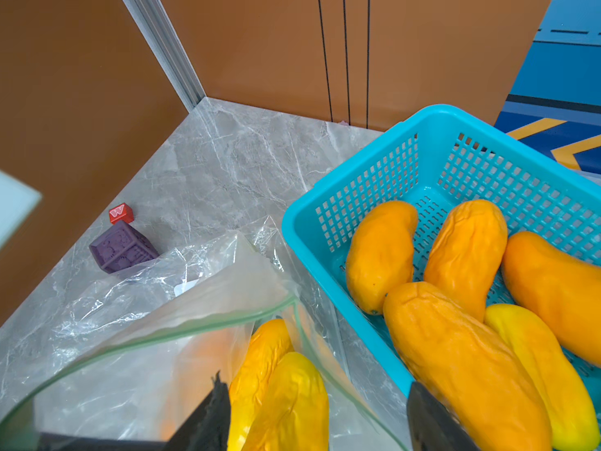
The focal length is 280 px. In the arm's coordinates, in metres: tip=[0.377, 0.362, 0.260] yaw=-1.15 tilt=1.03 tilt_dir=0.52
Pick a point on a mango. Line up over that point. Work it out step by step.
Mango: at (283, 430)
Going straight down, the gripper lands at: (355, 415)
Offset right in the picture ~ -0.038 m
Offset up in the picture ~ -0.011 m
Picture right, in the arm's axes = (cos(yaw), sin(yaw)) = (cos(-1.15), sin(-1.15)) = (0.408, -0.913)
Picture up, in the arm's axes = (-sin(yaw), cos(yaw)) = (0.913, 0.408)
Move = offset right * picture right + offset up * picture up = -0.038 * (0.408, -0.913) + (-0.011) * (0.913, 0.408) = (-0.026, 0.030) m
Goal = tip + move = (0.377, 0.362) + (-0.026, 0.030) = (0.351, 0.392) m
Length of the move = sqrt((-0.026)**2 + 0.030**2) = 0.040 m
Lined up already (within 0.02 m)? 0.040 >= 0.02, so no
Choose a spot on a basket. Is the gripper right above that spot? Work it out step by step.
Basket: at (355, 169)
Going straight down, the gripper lands at: (355, 415)
Offset right in the picture ~ 0.019 m
Offset up in the picture ~ 0.224 m
Picture right, in the arm's axes = (cos(yaw), sin(yaw)) = (cos(-1.15), sin(-1.15)) = (0.408, -0.913)
Picture up, in the arm's axes = (-sin(yaw), cos(yaw)) = (0.913, 0.408)
Move = offset right * picture right + offset up * picture up = 0.019 * (0.408, -0.913) + 0.224 * (0.913, 0.408) = (0.212, 0.074) m
Goal = tip + move = (0.377, 0.362) + (0.212, 0.074) = (0.589, 0.436) m
Length of the move = sqrt(0.212**2 + 0.074**2) = 0.225 m
Lined up (within 0.02 m)? 0.225 >= 0.02, so no
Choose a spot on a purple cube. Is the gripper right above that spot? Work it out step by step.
Purple cube: at (122, 254)
Going straight down, the gripper lands at: (355, 415)
Offset right in the picture ~ -0.305 m
Offset up in the picture ~ 0.176 m
Picture right, in the arm's axes = (cos(yaw), sin(yaw)) = (cos(-1.15), sin(-1.15)) = (0.408, -0.913)
Picture up, in the arm's axes = (-sin(yaw), cos(yaw)) = (0.913, 0.408)
Move = offset right * picture right + offset up * picture up = -0.305 * (0.408, -0.913) + 0.176 * (0.913, 0.408) = (0.036, 0.350) m
Goal = tip + move = (0.377, 0.362) + (0.036, 0.350) = (0.413, 0.712) m
Length of the move = sqrt(0.036**2 + 0.350**2) = 0.352 m
Lined up (within 0.02 m)? 0.352 >= 0.02, so no
